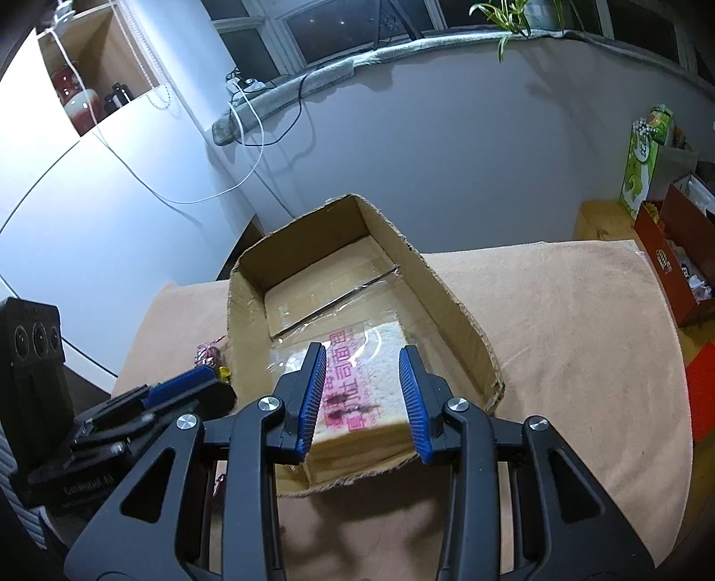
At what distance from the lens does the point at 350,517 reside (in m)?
0.151

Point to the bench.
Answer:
(581, 335)

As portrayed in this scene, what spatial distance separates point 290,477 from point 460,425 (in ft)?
0.524

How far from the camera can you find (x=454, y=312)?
0.179 m

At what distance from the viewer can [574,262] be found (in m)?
0.212

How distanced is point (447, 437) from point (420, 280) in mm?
164

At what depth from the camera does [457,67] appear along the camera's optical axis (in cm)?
39.4

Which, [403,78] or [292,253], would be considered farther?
[403,78]

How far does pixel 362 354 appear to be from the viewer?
0.189 metres

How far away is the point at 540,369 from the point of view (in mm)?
174

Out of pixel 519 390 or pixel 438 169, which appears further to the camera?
pixel 438 169

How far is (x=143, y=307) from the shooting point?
0.456 meters

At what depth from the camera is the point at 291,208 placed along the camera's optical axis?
0.781 metres

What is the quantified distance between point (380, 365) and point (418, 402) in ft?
0.325

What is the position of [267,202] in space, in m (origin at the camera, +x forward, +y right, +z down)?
(0.779, -0.279, -0.241)

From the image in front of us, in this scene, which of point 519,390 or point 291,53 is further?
point 291,53

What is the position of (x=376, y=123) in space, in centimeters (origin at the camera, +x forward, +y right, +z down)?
(53.6, 3.8, -34.9)

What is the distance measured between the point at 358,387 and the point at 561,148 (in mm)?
668
